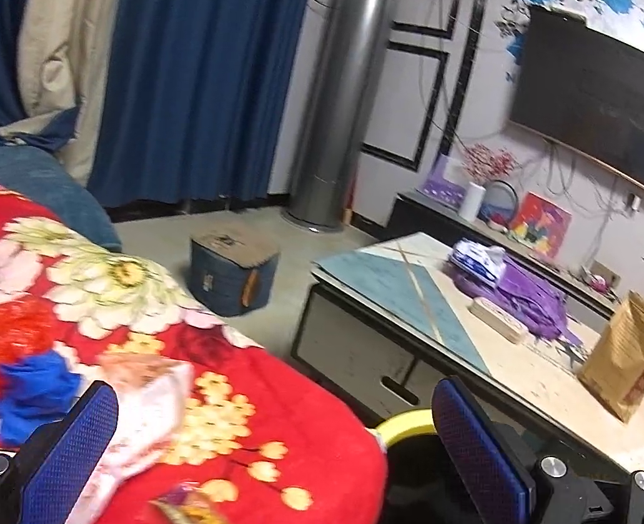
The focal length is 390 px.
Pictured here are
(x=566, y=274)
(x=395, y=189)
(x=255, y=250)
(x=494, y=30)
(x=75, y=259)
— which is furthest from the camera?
(x=395, y=189)

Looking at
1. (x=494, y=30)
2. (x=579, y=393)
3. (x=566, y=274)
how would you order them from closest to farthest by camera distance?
(x=579, y=393)
(x=566, y=274)
(x=494, y=30)

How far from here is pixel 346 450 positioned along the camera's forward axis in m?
0.259

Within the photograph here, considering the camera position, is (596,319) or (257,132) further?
(257,132)

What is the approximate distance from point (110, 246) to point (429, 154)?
6.578ft

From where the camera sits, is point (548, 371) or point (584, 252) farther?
point (584, 252)

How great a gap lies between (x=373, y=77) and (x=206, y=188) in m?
1.232

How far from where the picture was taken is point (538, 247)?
6.203ft

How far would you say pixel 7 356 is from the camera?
18.7cm

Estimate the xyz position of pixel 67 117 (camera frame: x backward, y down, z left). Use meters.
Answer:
(-1.195, -0.589, 0.973)

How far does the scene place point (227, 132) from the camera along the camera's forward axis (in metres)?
2.051

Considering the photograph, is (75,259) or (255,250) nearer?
(75,259)

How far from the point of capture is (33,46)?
38.76 inches

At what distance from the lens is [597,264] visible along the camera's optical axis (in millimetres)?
1722

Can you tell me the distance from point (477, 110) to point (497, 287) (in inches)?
58.16

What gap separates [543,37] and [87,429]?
2436mm

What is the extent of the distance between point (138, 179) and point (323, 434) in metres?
1.843

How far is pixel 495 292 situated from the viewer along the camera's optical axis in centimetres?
101.6

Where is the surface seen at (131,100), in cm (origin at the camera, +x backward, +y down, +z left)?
(-151.3, -76.3, 85.4)

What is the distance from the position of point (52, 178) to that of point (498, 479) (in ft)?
3.756

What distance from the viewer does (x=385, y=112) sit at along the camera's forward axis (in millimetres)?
2395

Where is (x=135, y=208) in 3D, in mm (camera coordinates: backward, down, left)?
(-1880, -299, 992)

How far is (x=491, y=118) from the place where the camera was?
201.0 centimetres
